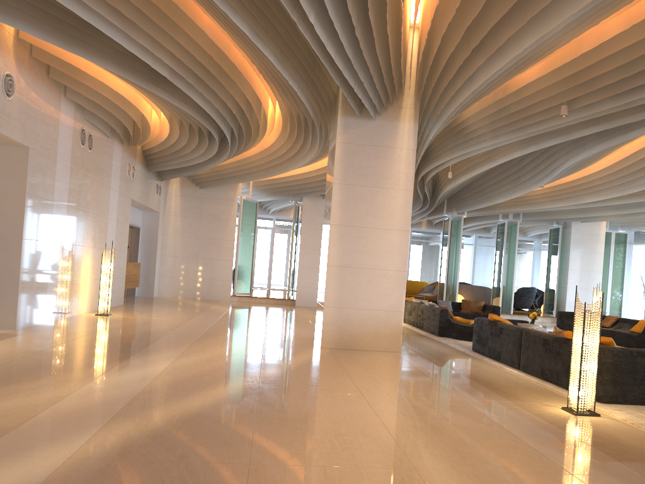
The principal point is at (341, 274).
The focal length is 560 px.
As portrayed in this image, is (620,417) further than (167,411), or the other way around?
(620,417)

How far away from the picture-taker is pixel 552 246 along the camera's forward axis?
2003 centimetres

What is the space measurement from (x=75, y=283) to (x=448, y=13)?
7.94 metres

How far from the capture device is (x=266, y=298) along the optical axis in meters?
18.1

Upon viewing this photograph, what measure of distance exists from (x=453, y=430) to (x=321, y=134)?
319 inches

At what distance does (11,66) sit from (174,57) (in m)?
2.17

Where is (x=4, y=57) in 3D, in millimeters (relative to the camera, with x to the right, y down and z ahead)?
(-4263, -2746, 7063)

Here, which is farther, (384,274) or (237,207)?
(237,207)

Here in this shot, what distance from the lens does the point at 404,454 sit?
3.63 m

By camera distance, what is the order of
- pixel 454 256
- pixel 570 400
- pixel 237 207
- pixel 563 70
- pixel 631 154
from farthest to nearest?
1. pixel 454 256
2. pixel 237 207
3. pixel 631 154
4. pixel 563 70
5. pixel 570 400

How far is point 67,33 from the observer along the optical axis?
6458 mm

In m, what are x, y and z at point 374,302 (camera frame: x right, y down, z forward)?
(0.50, 0.43, 8.55)

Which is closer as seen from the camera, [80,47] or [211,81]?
[80,47]

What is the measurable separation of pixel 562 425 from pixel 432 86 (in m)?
4.81

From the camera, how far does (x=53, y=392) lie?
455 cm

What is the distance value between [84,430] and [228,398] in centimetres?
137

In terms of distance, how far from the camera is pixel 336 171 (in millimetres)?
8460

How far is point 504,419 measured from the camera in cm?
479

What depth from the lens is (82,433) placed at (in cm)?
355

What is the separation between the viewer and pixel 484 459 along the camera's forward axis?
3.65 meters

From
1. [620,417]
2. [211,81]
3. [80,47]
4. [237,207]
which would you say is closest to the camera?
[620,417]

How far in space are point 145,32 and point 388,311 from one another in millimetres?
4966

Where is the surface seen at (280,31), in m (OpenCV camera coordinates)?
(-0.68, -2.68, 6.19)
